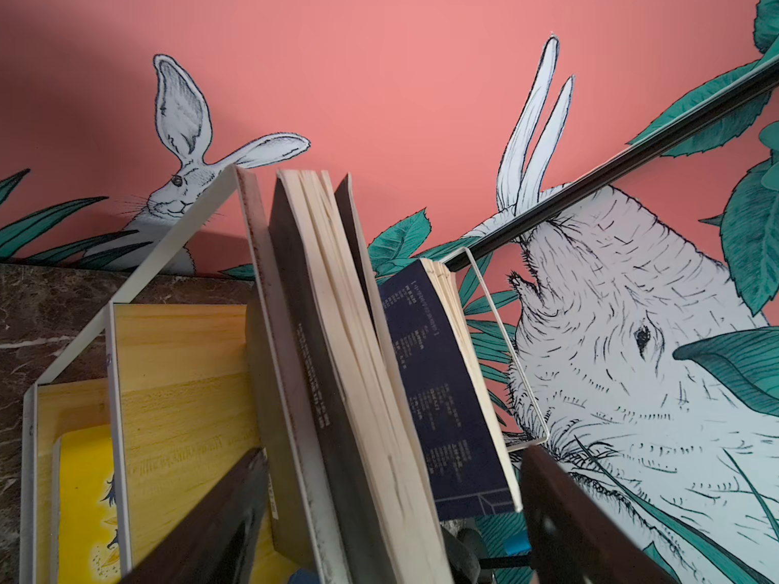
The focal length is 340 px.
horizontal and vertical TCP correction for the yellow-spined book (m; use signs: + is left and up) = [0.262, -0.207]
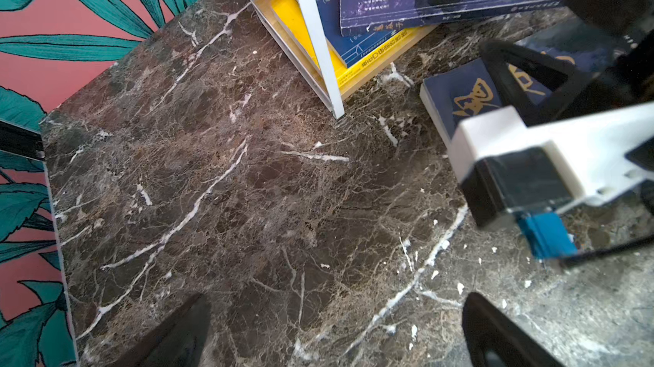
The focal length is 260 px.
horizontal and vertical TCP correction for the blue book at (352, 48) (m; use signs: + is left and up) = [-0.019, 0.065]
